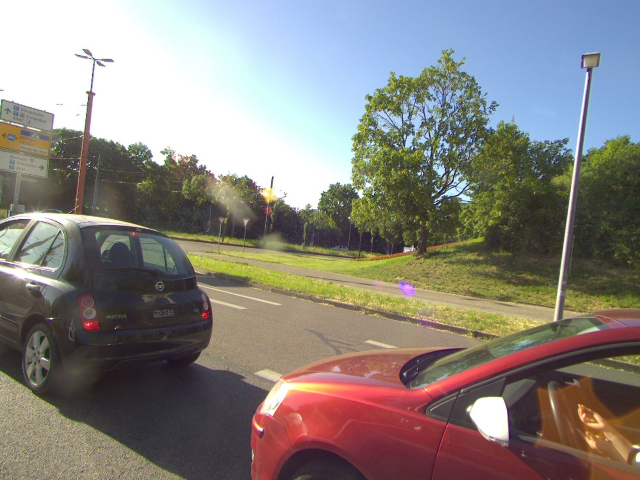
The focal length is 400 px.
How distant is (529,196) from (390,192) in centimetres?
696

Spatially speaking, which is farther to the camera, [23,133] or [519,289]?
[23,133]

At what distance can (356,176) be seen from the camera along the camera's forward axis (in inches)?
898

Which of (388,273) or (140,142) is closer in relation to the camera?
(388,273)

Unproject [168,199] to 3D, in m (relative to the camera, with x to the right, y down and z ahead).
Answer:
(-27.60, -7.18, 74.06)

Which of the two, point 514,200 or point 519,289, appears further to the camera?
point 514,200

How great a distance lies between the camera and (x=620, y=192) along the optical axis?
64.8 feet

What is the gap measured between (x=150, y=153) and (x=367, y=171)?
6393cm

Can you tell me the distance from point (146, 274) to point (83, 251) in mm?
559

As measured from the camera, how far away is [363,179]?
71.2 ft

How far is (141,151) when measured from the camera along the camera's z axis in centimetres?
7480

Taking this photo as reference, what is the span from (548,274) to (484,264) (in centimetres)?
311

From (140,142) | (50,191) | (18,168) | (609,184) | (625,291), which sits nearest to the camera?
(625,291)

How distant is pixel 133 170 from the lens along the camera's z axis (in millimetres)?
65048

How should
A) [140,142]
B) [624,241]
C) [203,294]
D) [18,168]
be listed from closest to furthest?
[203,294] < [624,241] < [18,168] < [140,142]

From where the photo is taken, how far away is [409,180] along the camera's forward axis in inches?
866

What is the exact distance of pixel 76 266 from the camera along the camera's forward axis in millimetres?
3478

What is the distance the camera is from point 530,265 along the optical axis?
62.4ft

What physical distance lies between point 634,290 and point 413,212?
34.1ft

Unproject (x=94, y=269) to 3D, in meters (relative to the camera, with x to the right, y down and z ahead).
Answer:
(-1.96, 0.25, 3.52)

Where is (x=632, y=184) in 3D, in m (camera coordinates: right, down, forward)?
(14.59, -2.47, 18.92)

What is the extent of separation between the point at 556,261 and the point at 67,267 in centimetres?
2033

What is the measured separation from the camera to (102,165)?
6242cm
